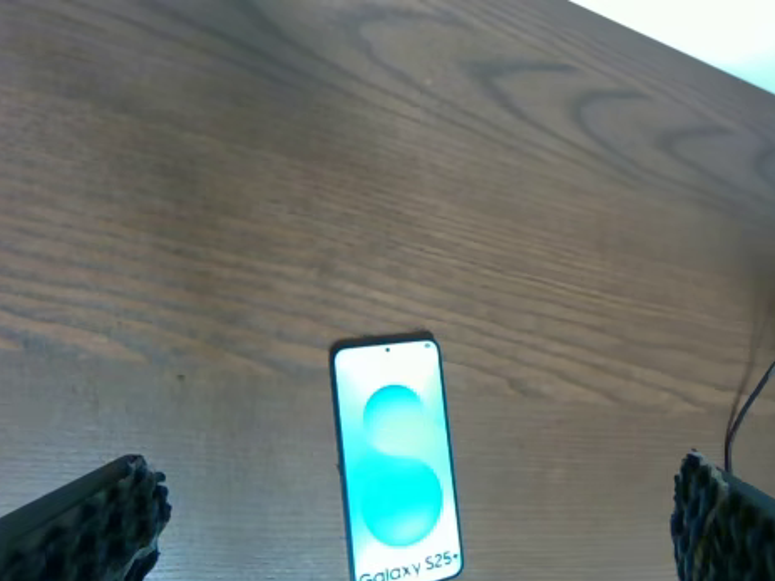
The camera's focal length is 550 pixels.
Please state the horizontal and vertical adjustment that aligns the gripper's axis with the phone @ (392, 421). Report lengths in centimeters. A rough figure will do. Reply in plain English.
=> The sideways and vertical offset from the gripper's axis to the phone @ (392, 421) is 2 centimeters to the left and 15 centimeters down.
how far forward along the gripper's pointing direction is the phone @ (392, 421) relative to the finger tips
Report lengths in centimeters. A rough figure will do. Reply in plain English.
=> In the pointing direction, the distance still to close between the jaws and the phone @ (392, 421) is 21 centimeters.
